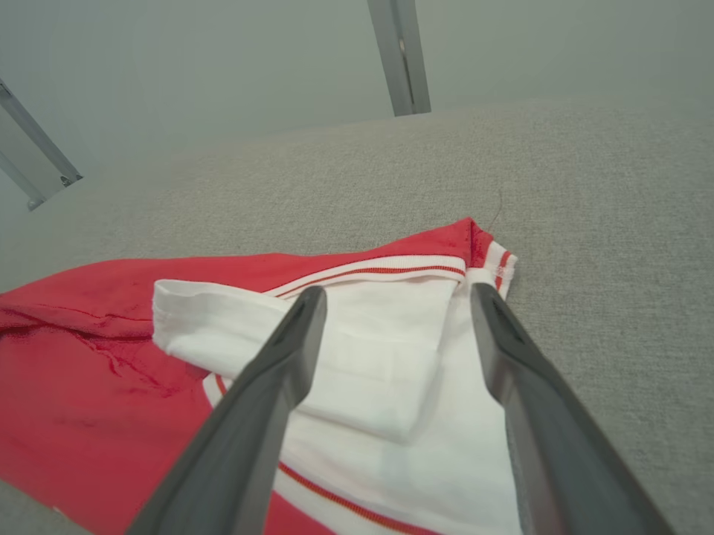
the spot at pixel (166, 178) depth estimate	45 cm
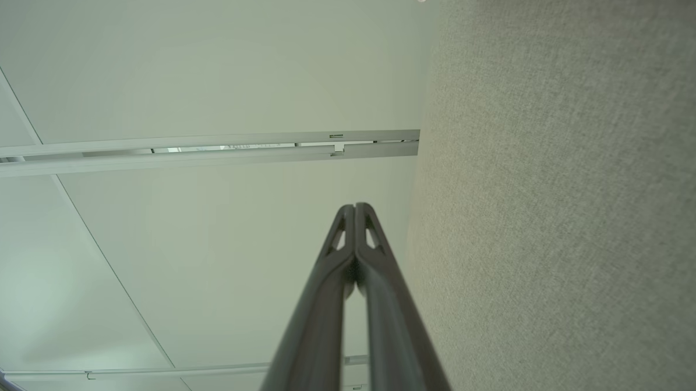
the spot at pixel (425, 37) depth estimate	63 cm
